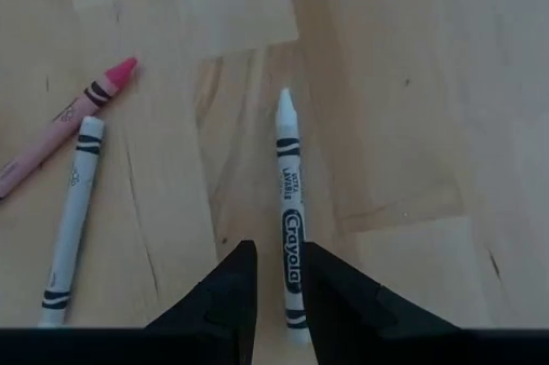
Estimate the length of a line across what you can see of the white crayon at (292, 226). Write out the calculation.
Real size ≈ 9.3 cm
Endpoints: (285, 89), (299, 340)
Size in pixels = sqrt((299 - 285)^2 + (340 - 89)^2) = 251 px
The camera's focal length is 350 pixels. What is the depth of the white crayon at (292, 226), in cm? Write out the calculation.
Depth = focal length * real size / size in pixels = 350 * 9.3 / 251 = 13.0 cm
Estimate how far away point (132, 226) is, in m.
0.138
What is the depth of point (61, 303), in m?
0.133
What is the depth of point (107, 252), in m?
0.138
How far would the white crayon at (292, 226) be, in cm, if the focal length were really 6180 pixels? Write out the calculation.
Depth = focal length * real size / size in pixels = 6180 * 9.3 / 251 = 229.0 cm
